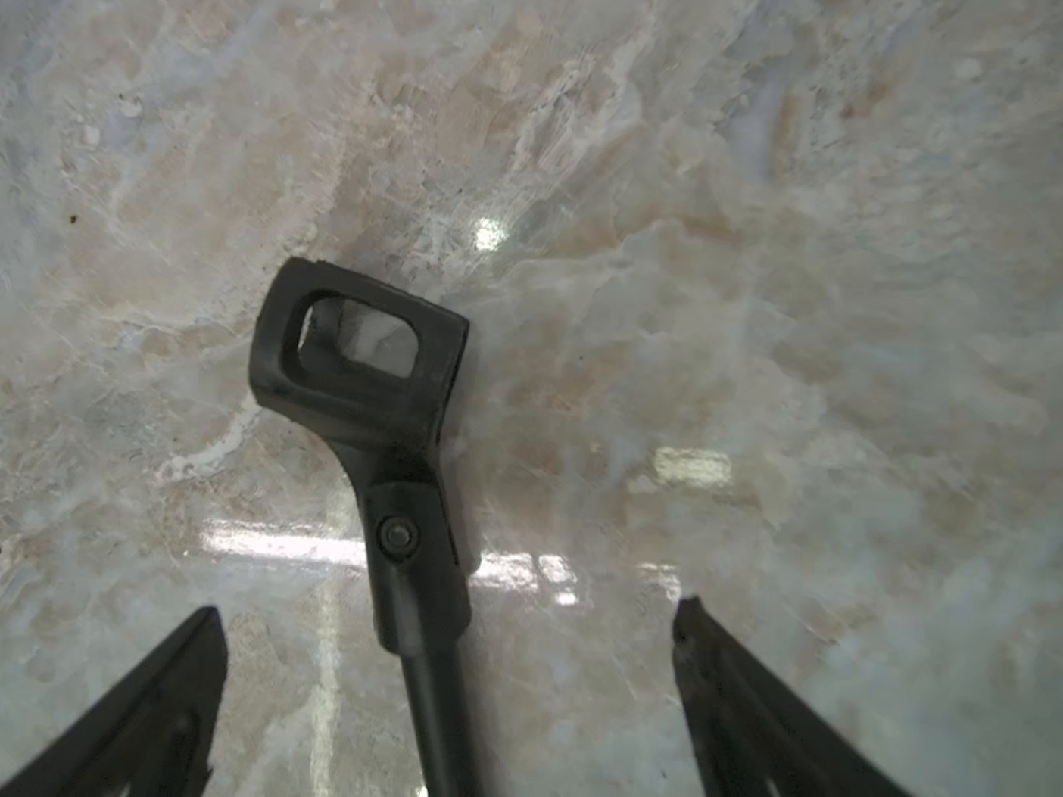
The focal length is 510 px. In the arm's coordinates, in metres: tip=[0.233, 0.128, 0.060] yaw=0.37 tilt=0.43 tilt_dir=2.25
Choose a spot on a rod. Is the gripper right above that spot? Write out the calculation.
Rod: pixel (422, 541)
Spot straight below the gripper: (485, 517)
Error right in the image ≈ -0.014 m
Error up in the image ≈ 0.002 m
Image right, in the arm's axes = (cos(yaw), sin(yaw)) = (cos(0.37), sin(0.37)) = (0.932, 0.362)
Image up, in the arm's axes = (-sin(yaw), cos(yaw)) = (-0.362, 0.932)
Move = error right * image right + error up * image up = -0.014 * (0.932, 0.362) + 0.002 * (-0.362, 0.932) = (-0.014, -0.003) m
Target = tip + move = (0.233, 0.128) + (-0.014, -0.003) = (0.219, 0.125) m
Distance to move = sqrt((-0.014)^2 + (-0.003)^2) = 0.014 m
Lined up (within 0.02 m)? 0.014 < 0.02, so yes
